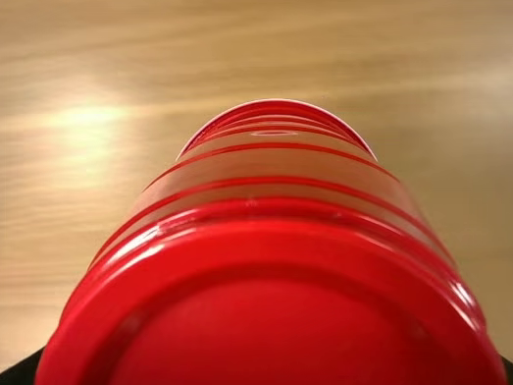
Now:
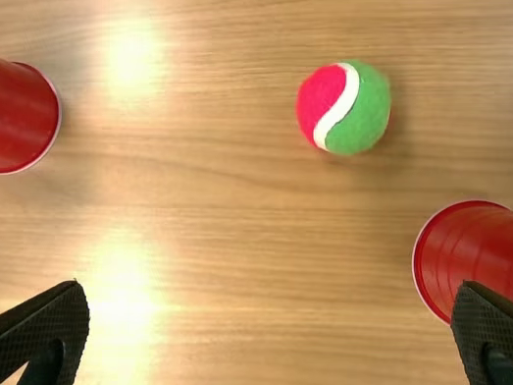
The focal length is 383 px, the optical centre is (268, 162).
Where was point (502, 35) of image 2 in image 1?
[384, 149]
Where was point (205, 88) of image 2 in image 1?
[106, 227]
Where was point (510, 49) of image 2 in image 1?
[392, 162]
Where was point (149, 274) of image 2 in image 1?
out of view
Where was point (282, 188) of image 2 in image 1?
hidden
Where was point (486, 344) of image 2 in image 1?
on the gripper
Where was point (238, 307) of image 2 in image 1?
out of view
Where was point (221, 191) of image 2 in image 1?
hidden
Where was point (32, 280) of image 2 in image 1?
out of view
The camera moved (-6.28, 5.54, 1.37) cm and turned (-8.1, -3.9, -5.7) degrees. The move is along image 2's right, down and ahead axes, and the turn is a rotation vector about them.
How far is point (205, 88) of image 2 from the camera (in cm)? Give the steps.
Same point in image 1: (106, 227)
Lens distortion: small
Without the rotation = (106, 227) rotated by (8.1, 3.9, 5.7) degrees = (135, 157)
Disparity in x = 135 − 205 = -70 px
Pixels from centre = 135 − 268 = -133 px
Depth = (focal length × move right − pixels from centre × move ahead) ÷ disparity = (383 × (-6.28) − (-133) × 1.37) ÷ (-70) = (-2405.24 − (-182.21)) ÷ (-70) = -2223.03 ÷ (-70) = 31.8 cm
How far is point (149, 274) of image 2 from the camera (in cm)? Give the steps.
Same point in image 1: out of view, so can't triangulate
Depth ≈ 29.4 cm
